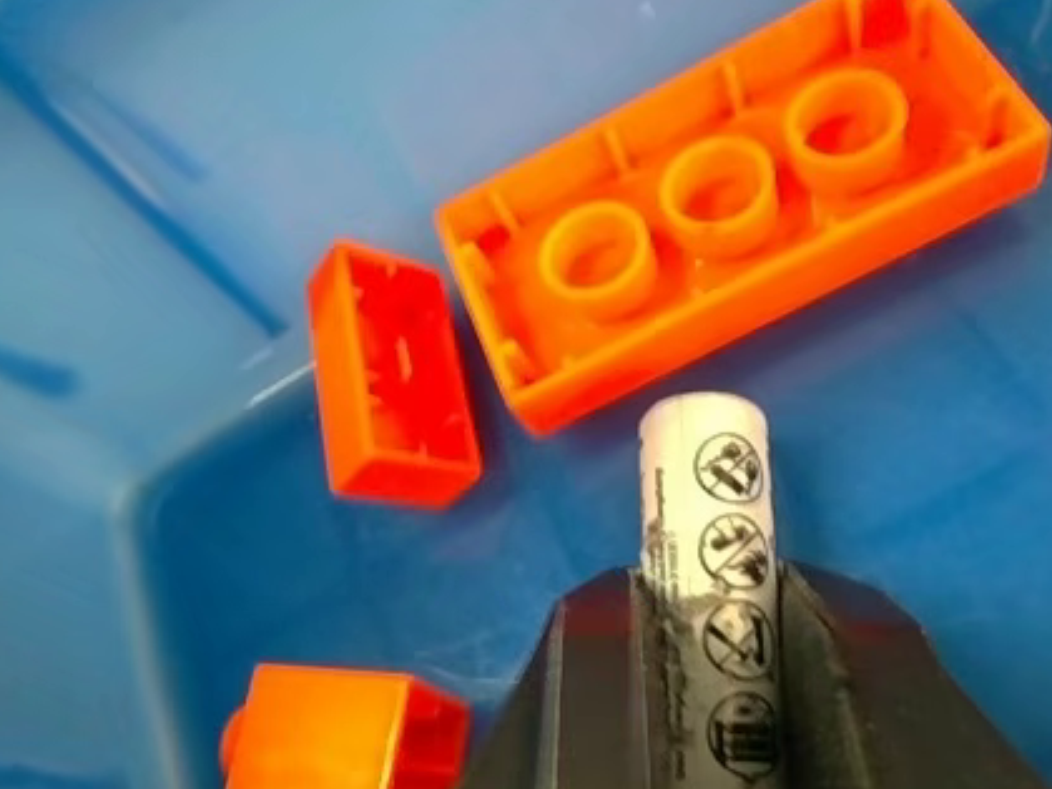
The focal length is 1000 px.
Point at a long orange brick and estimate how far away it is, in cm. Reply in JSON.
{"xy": [741, 204], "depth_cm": 11.7}
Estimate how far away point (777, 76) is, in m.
0.119
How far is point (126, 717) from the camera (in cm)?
12.2
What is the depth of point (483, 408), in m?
0.128
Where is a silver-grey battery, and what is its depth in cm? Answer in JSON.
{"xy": [709, 559], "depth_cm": 9.6}
